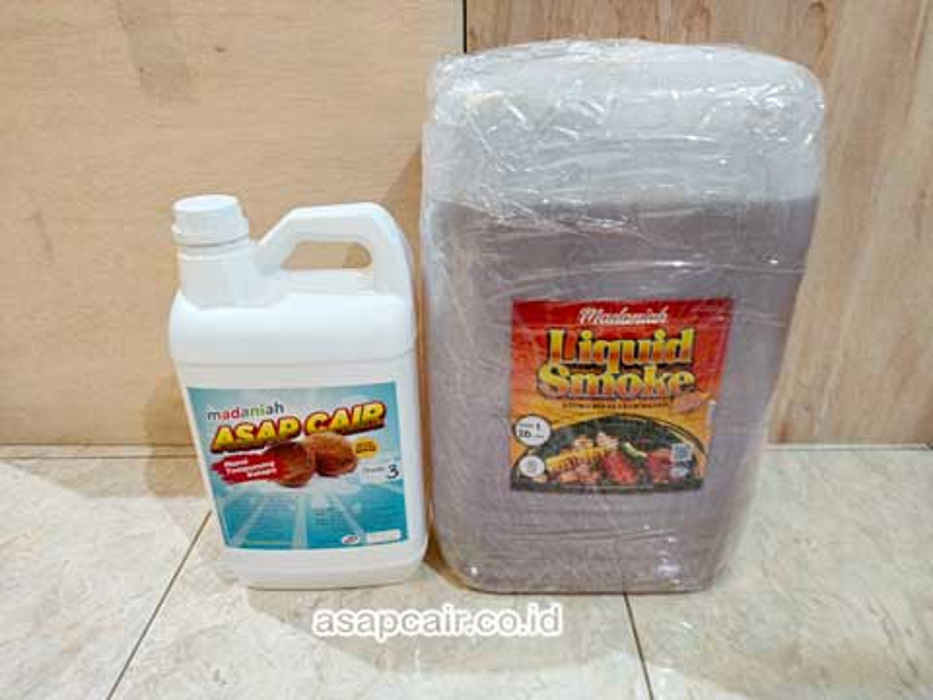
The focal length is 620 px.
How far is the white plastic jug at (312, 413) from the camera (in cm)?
54.3
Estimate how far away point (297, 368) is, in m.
0.48
